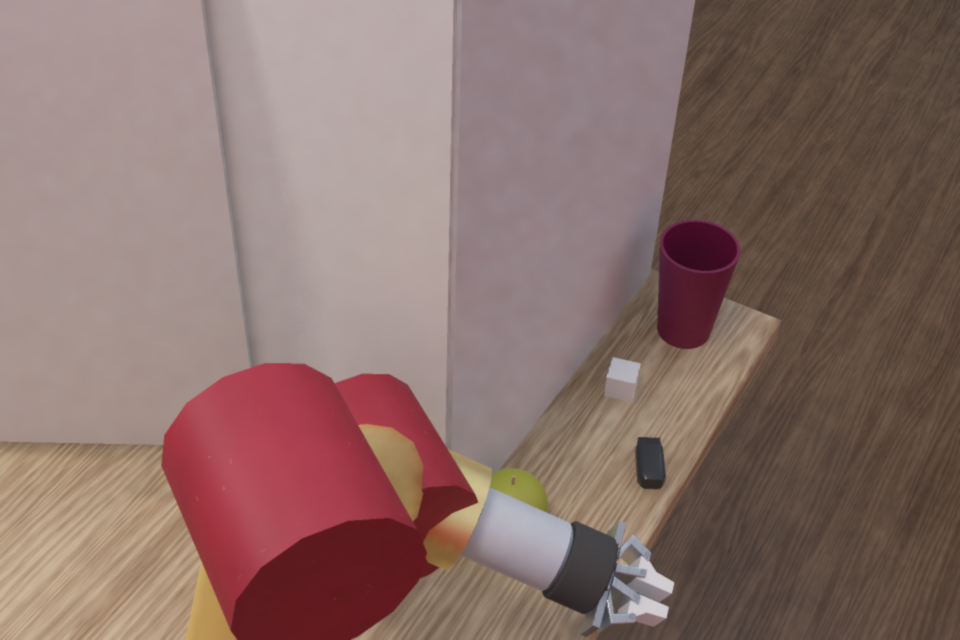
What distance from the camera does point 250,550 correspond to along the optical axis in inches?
25.10

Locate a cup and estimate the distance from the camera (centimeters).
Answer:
(690, 288), 125.9 centimeters

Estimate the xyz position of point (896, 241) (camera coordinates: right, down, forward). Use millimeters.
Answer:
(901, -170, 2873)

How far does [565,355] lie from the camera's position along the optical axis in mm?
1253

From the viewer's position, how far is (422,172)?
0.889m

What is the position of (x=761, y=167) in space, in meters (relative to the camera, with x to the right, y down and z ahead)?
(0.645, -0.349, 3.043)

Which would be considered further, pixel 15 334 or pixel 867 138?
pixel 867 138

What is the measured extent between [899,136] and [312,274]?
2429 millimetres

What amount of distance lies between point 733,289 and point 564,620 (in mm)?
1738

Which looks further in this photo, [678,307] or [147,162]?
[678,307]

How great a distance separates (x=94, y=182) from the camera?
3.283 ft

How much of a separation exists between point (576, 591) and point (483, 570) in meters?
0.192

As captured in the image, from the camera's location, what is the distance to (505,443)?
3.929 feet

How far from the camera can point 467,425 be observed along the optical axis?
108.9 centimetres

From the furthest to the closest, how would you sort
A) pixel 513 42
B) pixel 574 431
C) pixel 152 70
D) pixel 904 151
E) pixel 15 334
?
pixel 904 151 → pixel 574 431 → pixel 15 334 → pixel 152 70 → pixel 513 42

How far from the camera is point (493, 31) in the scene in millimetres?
840

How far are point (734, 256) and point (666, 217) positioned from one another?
65.01 inches

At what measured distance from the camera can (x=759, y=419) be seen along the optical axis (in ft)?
8.195
